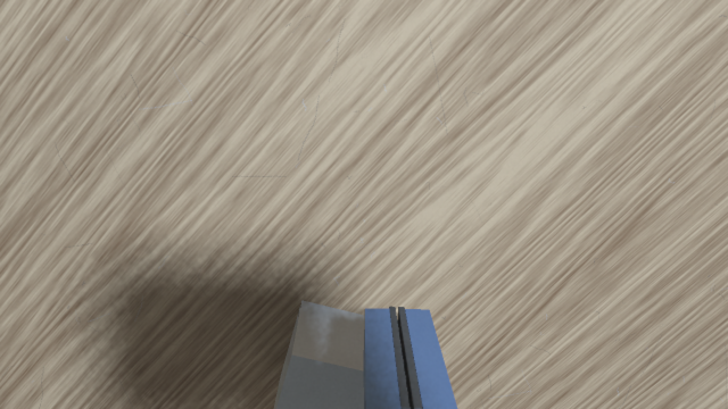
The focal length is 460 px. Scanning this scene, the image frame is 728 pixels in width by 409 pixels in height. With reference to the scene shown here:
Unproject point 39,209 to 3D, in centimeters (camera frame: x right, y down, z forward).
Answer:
(-10.0, 0.2, 14.3)

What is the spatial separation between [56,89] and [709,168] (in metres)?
0.201

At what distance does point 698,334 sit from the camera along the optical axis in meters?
0.165

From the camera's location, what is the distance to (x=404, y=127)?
0.459 feet

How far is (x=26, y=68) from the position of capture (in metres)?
0.131

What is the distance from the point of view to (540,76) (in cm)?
13.7

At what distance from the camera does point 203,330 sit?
0.157 metres

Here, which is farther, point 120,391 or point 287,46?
point 120,391

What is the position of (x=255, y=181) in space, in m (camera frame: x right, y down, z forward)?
(-0.034, -0.007, 0.143)

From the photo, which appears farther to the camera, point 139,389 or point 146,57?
point 139,389

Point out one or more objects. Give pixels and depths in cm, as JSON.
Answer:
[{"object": "cube", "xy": [323, 360], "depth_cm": 12.7}]

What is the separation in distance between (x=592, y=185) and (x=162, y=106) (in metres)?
0.135

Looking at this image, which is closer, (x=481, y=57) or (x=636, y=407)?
(x=481, y=57)

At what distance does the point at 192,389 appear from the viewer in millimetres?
163

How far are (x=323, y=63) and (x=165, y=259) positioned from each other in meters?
0.080

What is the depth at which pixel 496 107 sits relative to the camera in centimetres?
13.9

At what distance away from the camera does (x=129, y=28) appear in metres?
0.129
